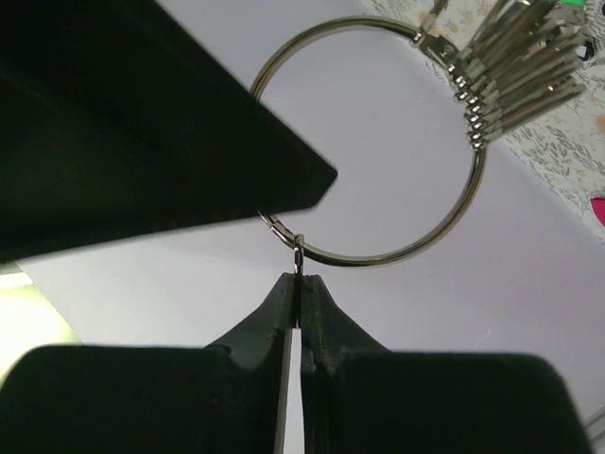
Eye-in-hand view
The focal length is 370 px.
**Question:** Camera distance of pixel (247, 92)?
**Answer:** About 8.4 centimetres

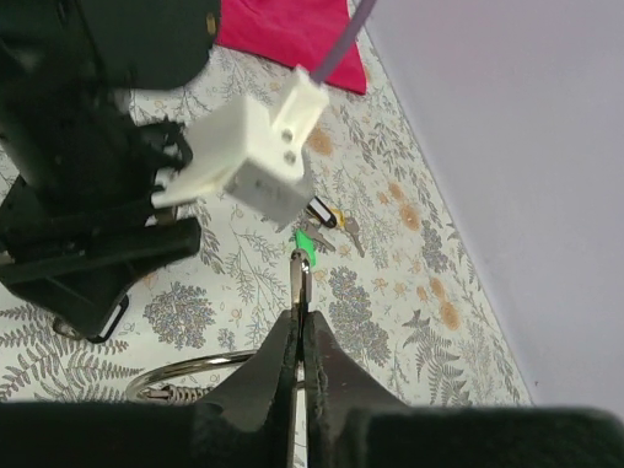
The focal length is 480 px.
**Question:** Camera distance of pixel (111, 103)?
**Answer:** About 21.2 centimetres

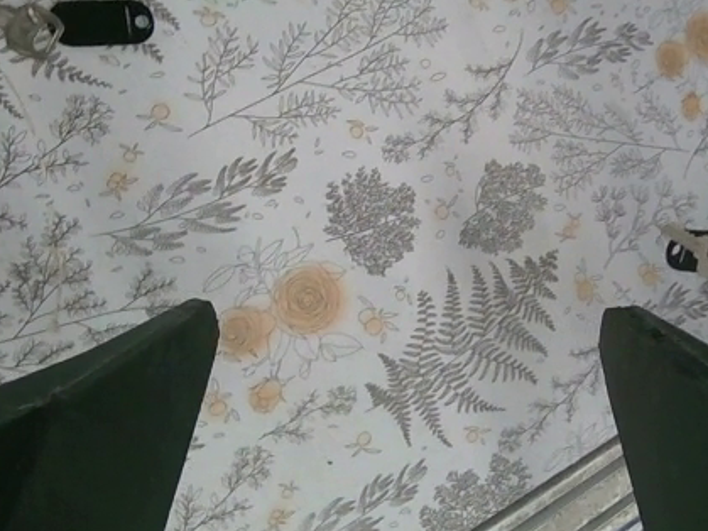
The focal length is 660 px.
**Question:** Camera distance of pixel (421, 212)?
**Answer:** About 39.7 centimetres

